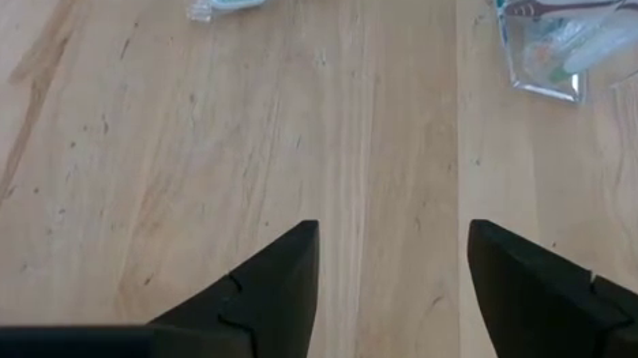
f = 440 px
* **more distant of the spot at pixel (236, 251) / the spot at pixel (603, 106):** the spot at pixel (603, 106)
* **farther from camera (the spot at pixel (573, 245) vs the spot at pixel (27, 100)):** the spot at pixel (573, 245)
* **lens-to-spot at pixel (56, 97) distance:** 0.186 metres
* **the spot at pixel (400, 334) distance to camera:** 0.186 metres
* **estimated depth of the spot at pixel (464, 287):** 0.199 metres
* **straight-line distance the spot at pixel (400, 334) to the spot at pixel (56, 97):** 0.173 metres
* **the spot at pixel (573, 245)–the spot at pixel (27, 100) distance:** 0.261 metres
